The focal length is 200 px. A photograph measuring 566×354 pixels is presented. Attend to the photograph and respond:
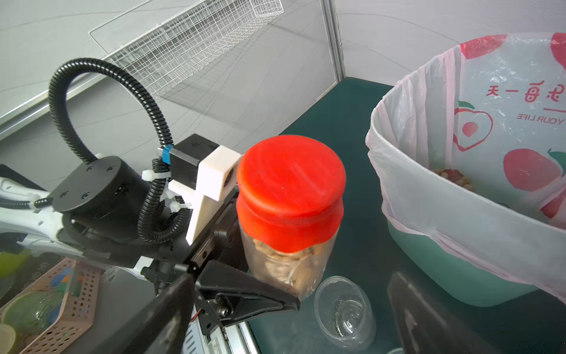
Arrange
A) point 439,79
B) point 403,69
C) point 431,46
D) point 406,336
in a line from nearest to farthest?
1. point 406,336
2. point 439,79
3. point 431,46
4. point 403,69

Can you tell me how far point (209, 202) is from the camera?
6.33 inches

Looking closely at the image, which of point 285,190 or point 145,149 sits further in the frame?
point 145,149

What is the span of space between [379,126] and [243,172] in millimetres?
197

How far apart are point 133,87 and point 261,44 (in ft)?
1.906

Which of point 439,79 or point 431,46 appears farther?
point 431,46

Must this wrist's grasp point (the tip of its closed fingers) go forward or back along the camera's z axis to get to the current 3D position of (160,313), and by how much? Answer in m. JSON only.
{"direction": "back", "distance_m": 0.023}

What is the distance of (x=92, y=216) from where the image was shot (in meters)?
0.160

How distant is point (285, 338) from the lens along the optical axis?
351 millimetres

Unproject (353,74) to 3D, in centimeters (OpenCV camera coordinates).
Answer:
(25.5, -36.5, 79.7)

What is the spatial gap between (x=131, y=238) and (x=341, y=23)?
81.9 centimetres

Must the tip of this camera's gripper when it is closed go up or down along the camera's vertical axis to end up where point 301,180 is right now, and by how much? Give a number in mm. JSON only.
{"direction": "up", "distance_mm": 47}

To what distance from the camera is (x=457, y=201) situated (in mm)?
153

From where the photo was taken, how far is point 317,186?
0.098 meters

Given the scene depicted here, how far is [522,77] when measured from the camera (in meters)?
0.230

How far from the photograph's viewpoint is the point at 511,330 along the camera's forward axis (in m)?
0.270

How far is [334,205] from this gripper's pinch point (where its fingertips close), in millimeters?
42

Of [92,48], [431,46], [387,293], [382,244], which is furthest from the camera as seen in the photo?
[431,46]

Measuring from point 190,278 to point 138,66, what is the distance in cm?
56.6

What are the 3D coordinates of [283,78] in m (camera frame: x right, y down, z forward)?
(-0.024, -0.316, 0.714)

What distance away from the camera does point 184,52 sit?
51.4cm

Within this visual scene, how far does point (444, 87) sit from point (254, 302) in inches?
13.24

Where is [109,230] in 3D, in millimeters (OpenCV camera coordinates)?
(-157, 47, 172)

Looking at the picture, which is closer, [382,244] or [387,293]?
[387,293]

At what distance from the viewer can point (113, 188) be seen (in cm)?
16.2

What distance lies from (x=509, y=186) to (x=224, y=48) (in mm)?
651

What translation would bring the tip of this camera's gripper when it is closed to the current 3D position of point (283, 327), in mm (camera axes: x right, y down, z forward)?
(-12, 214, 267)
